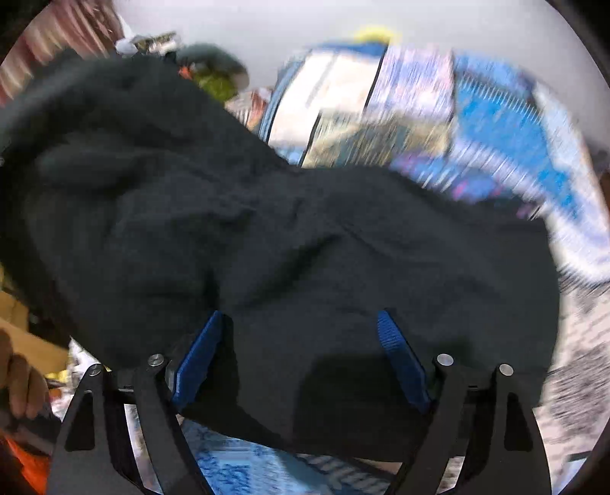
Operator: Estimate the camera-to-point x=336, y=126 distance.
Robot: 36.1 cm from the camera.
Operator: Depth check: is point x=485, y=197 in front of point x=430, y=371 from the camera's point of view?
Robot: no
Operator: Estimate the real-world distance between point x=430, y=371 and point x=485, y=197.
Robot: About 21.2 cm.
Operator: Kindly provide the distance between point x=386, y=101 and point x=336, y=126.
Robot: ~12.2 cm
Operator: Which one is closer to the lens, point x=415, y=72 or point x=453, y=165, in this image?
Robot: point x=453, y=165
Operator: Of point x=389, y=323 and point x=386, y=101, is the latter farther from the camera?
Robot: yes
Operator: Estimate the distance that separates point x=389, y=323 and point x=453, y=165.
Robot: Close to 21.2 cm.
